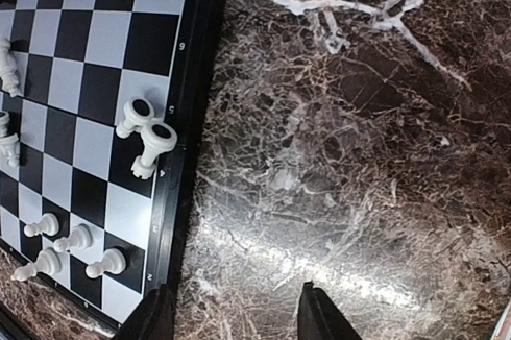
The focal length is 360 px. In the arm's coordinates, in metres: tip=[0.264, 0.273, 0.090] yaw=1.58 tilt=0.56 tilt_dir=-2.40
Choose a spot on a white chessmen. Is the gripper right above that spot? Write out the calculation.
White chessmen: pixel (113, 263)
Where the gripper would land: (300, 224)
Error right in the picture ≈ -0.101 m
Error up in the picture ≈ -0.032 m
Picture right, in the arm's axes = (cos(yaw), sin(yaw)) = (cos(1.58), sin(1.58)) = (-0.009, 1.000)
Picture up, in the arm's axes = (-sin(yaw), cos(yaw)) = (-1.000, -0.009)
Move = error right × picture right + error up × picture up = -0.101 × (-0.009, 1.000) + (-0.032) × (-1.000, -0.009) = (0.033, -0.101) m
Goal = tip + move = (0.264, 0.273) + (0.033, -0.101) = (0.297, 0.172) m
Distance to move = √(0.033² + (-0.101)²) = 0.106 m
Lined up (within 0.02 m)? 0.106 ≥ 0.02, so no
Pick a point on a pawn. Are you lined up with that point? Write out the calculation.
Pawn: pixel (48, 226)
Where the gripper would land: (300, 224)
Error right in the picture ≈ -0.161 m
Error up in the picture ≈ -0.022 m
Picture right, in the arm's axes = (cos(yaw), sin(yaw)) = (cos(1.58), sin(1.58)) = (-0.009, 1.000)
Picture up, in the arm's axes = (-sin(yaw), cos(yaw)) = (-1.000, -0.009)
Move = error right × picture right + error up × picture up = -0.161 × (-0.009, 1.000) + (-0.022) × (-1.000, -0.009) = (0.023, -0.161) m
Goal = tip + move = (0.264, 0.273) + (0.023, -0.161) = (0.287, 0.112) m
Distance to move = √(0.023² + (-0.161)²) = 0.163 m
Lined up (within 0.02 m)? 0.163 ≥ 0.02, so no
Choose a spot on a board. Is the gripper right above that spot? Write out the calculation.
Board: pixel (99, 45)
Where the gripper would land: (300, 224)
Error right in the picture ≈ -0.112 m
Error up in the picture ≈ 0.094 m
Picture right, in the arm's axes = (cos(yaw), sin(yaw)) = (cos(1.58), sin(1.58)) = (-0.009, 1.000)
Picture up, in the arm's axes = (-sin(yaw), cos(yaw)) = (-1.000, -0.009)
Move = error right × picture right + error up × picture up = -0.112 × (-0.009, 1.000) + 0.094 × (-1.000, -0.009) = (-0.093, -0.113) m
Goal = tip + move = (0.264, 0.273) + (-0.093, -0.113) = (0.171, 0.160) m
Distance to move = √((-0.093)² + (-0.113)²) = 0.146 m
Lined up (within 0.02 m)? 0.146 ≥ 0.02, so no
